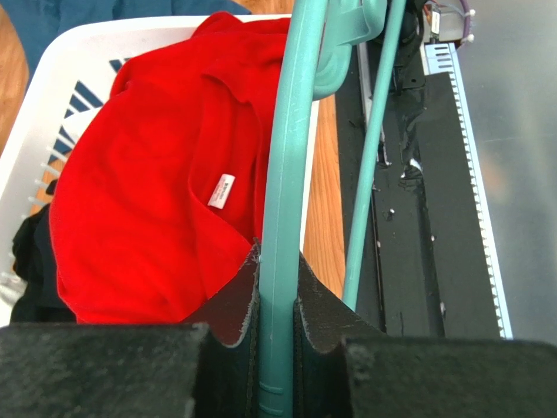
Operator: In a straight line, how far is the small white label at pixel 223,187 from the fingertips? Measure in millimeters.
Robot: The gap is 141 mm.
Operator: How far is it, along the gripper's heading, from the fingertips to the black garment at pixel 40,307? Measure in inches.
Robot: About 2.8 in, forward only.
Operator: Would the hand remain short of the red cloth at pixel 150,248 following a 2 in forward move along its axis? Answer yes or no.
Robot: yes
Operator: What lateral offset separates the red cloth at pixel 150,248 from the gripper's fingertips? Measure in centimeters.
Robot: Roughly 9.2 cm to the left.
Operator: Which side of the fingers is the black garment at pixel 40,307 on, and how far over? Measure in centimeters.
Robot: Best guess: 22.1 cm to the left.
